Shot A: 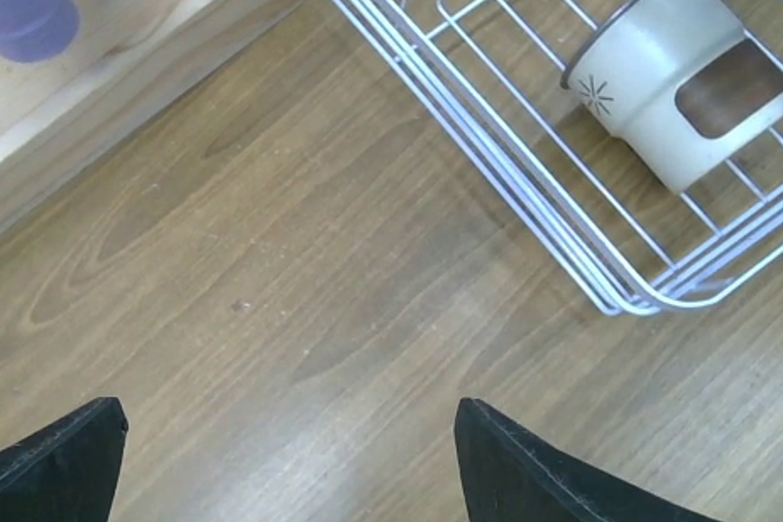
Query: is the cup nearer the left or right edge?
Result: right
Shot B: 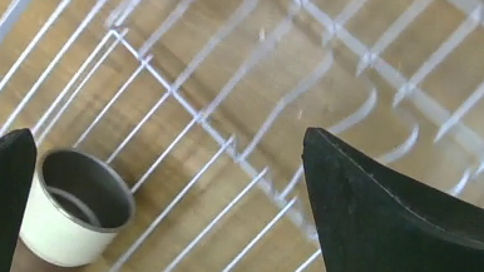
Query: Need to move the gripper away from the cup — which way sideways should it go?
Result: right
